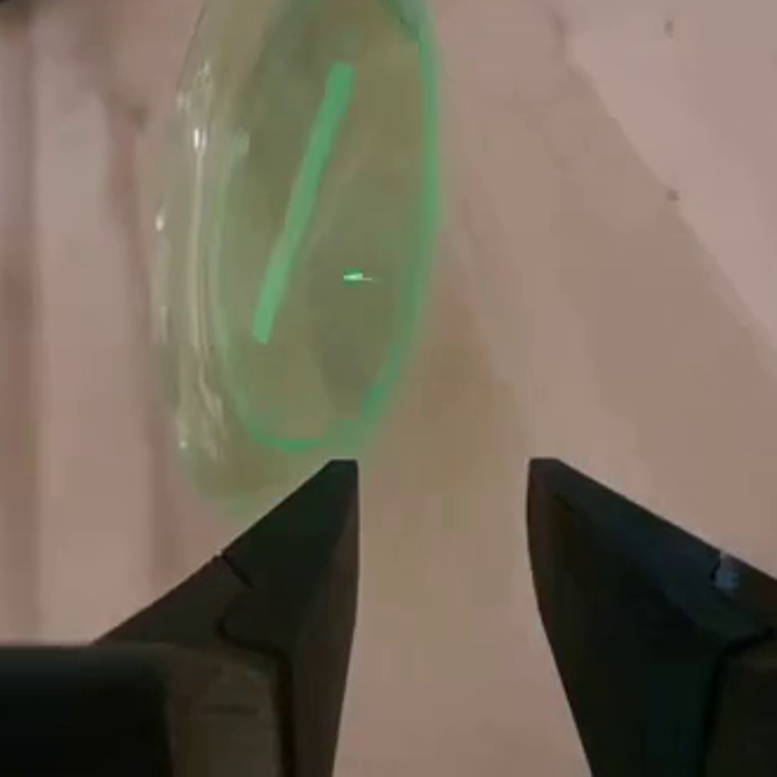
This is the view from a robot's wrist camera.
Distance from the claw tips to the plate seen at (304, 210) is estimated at 201 millimetres.
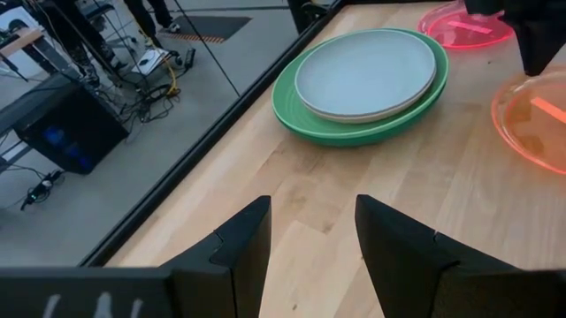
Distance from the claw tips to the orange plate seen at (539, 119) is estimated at 381 millimetres.
